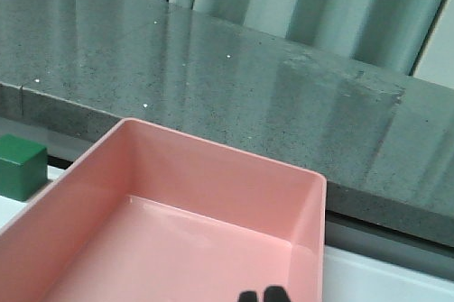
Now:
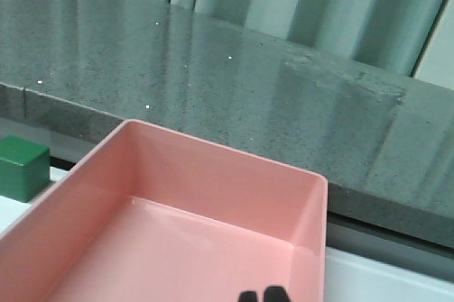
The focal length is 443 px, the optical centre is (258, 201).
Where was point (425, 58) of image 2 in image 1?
[424, 56]
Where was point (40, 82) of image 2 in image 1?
[37, 81]
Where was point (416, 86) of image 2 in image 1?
[415, 85]
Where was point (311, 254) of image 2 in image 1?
[310, 253]
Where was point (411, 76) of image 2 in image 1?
[410, 75]
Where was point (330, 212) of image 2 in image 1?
[329, 210]
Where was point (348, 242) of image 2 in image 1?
[348, 240]
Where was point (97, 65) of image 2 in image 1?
[94, 64]
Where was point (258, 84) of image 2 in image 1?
[257, 83]
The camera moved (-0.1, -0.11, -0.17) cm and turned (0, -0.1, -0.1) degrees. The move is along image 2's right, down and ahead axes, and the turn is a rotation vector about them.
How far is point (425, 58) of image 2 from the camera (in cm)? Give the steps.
Match in image 1: (424, 56)
Lens distortion: small
Without the rotation = (424, 56) rotated by (0, 0.1, 0.1) degrees = (425, 56)
Parallax in y = 56 - 58 = -2 px, too small to triangulate
Depth ≈ 106.8 cm
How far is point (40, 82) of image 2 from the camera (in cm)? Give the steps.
Match in image 1: (37, 81)
Lens distortion: small
Without the rotation = (37, 81) rotated by (0, 0.1, 0.1) degrees = (38, 81)
Parallax in x = 38 - 40 = -2 px, too small to triangulate
Depth ≈ 53.8 cm
